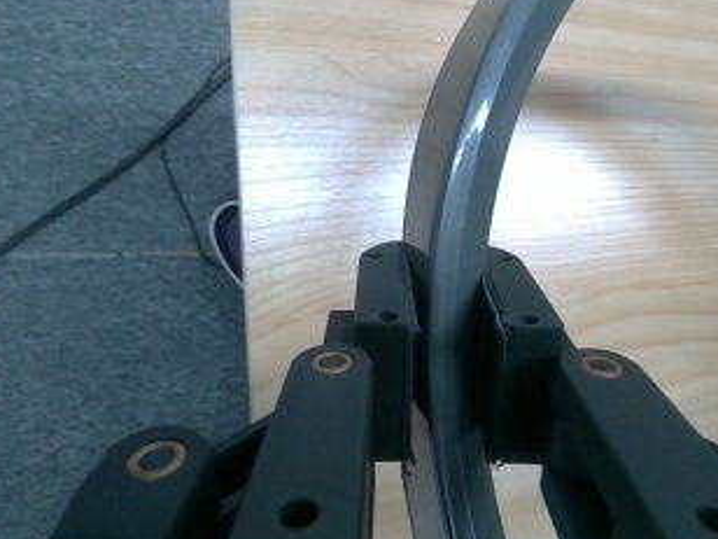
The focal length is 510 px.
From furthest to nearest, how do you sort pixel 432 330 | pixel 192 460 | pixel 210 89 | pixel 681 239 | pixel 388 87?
pixel 210 89 > pixel 681 239 > pixel 388 87 > pixel 432 330 > pixel 192 460

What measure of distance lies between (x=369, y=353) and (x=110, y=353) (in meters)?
0.777

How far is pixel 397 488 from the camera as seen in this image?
0.186 m

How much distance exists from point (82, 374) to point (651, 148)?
775 millimetres

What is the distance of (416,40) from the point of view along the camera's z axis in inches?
7.90

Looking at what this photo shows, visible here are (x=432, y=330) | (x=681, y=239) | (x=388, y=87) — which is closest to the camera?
(x=432, y=330)

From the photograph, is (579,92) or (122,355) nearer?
(579,92)

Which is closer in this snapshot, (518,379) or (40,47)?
(518,379)

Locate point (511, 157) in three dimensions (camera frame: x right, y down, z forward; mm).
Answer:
(64, -46, 206)

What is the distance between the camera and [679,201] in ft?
0.731

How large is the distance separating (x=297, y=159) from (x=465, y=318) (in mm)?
118

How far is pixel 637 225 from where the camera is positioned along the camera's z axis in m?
0.217

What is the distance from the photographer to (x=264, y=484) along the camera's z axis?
0.054 m

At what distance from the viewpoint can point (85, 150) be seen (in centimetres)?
77.2

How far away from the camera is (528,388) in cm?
7.8

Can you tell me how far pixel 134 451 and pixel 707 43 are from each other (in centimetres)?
29.1

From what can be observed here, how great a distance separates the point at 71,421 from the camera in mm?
742

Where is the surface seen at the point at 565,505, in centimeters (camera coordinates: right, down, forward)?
(3.0, 3.4, 7.0)

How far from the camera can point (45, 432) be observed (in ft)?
2.409

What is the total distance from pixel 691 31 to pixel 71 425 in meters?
0.833

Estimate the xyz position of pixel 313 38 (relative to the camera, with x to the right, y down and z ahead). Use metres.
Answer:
(-0.017, -0.087, 0.192)

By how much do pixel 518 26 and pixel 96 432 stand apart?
2.700 feet
